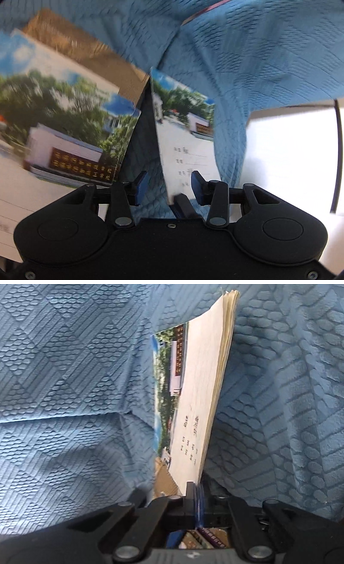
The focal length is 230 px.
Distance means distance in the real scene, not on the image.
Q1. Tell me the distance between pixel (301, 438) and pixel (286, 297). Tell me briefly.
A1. 10.7 centimeters or so.

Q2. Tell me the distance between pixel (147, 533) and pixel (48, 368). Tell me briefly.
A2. 40.7 centimeters or so.

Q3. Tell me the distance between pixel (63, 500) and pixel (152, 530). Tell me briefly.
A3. 44.7 centimeters or so.

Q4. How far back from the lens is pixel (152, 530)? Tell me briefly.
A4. Pixel (152, 530) sits about 7.0 centimeters away.

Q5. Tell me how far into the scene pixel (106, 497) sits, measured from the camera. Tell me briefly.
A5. 47.9 centimeters from the camera.

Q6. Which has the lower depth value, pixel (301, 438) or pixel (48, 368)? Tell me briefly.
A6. Pixel (301, 438) is nearer the lens.

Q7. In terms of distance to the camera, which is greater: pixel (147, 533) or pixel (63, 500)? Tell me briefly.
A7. Pixel (63, 500) lies farther out.

